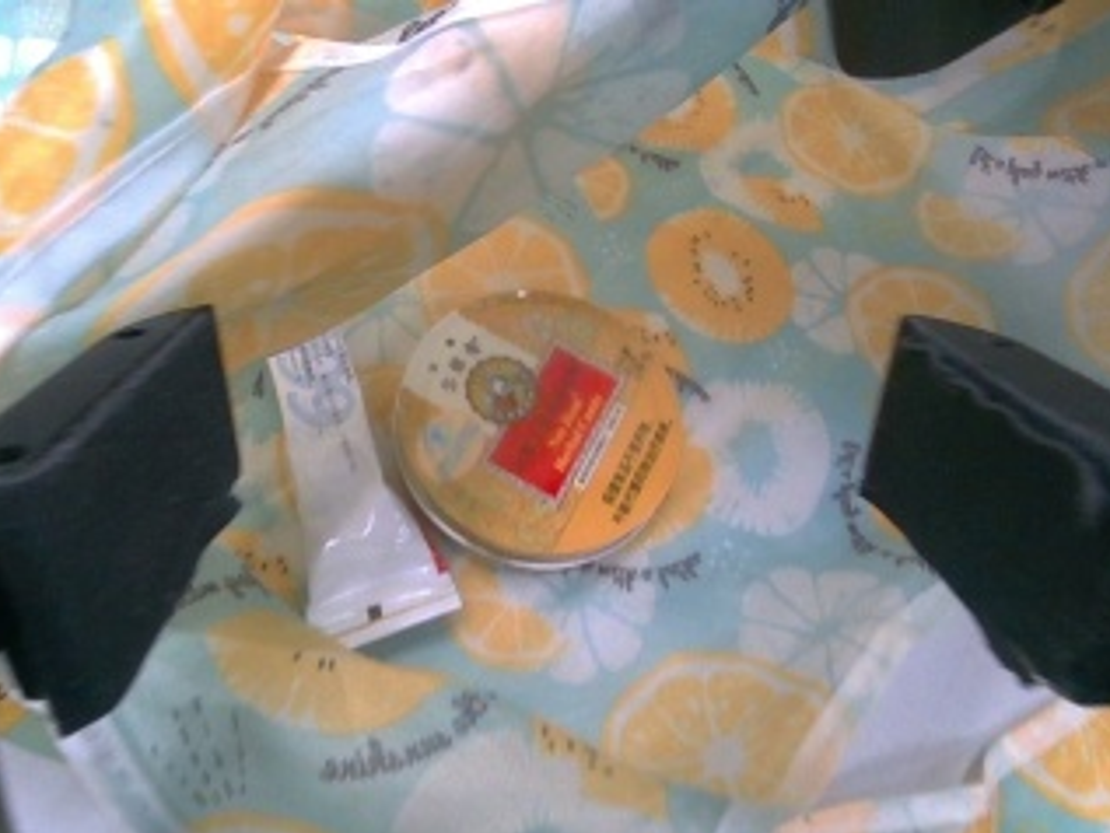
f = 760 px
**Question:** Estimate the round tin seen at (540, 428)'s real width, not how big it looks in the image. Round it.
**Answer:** approx. 7 centimetres

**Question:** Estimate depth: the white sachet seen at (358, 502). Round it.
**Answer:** approx. 18 centimetres

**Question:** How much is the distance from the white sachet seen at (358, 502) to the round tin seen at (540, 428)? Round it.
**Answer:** approx. 5 centimetres

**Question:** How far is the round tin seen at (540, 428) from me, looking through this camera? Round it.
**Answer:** approx. 18 centimetres

